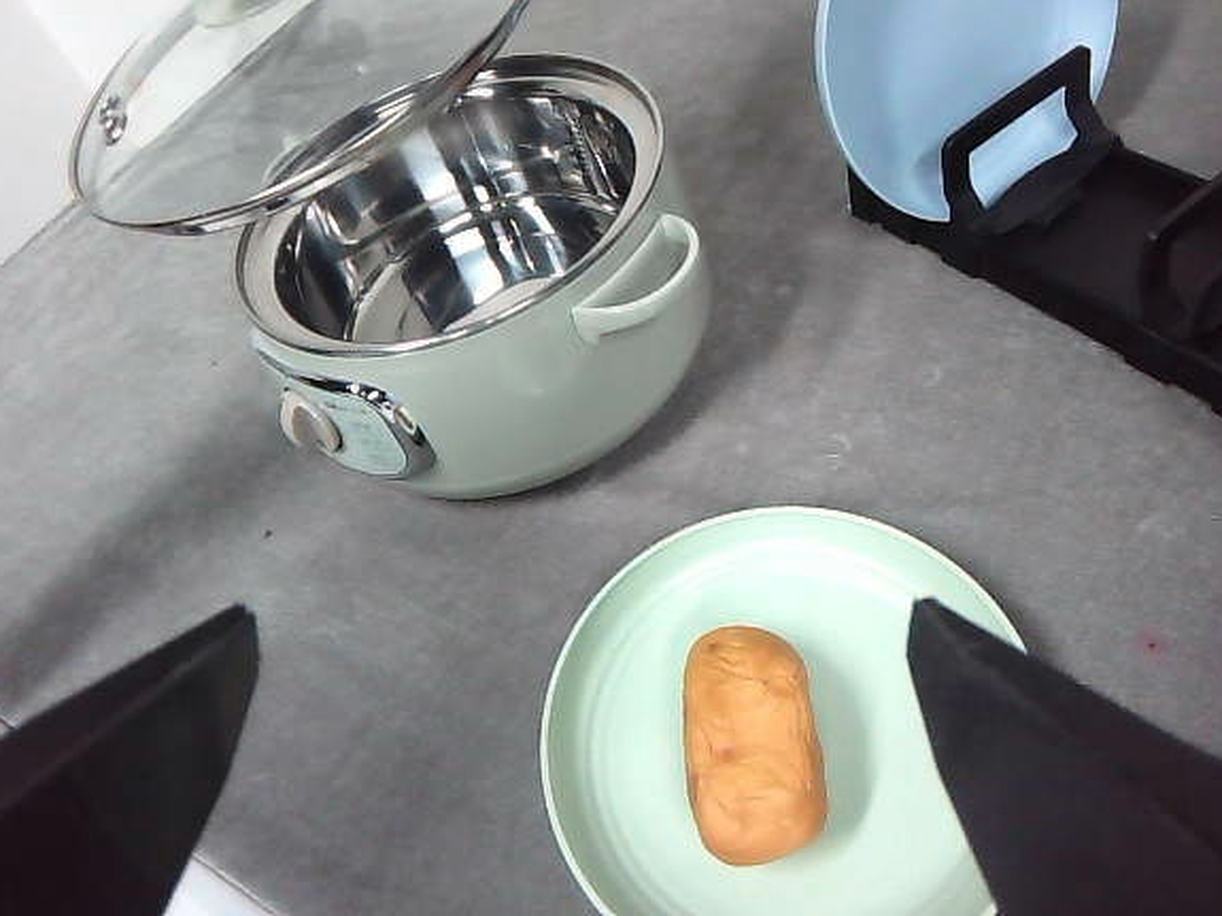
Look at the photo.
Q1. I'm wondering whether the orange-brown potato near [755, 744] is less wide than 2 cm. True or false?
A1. False

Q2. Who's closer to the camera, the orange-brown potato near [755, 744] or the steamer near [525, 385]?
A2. orange-brown potato

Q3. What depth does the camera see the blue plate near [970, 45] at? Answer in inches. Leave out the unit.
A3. 21.1

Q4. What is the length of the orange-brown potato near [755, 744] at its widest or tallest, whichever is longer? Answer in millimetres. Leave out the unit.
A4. 88

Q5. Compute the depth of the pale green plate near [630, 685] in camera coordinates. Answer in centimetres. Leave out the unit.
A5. 43.2

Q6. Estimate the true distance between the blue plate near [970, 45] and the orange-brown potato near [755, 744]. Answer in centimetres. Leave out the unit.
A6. 40.0

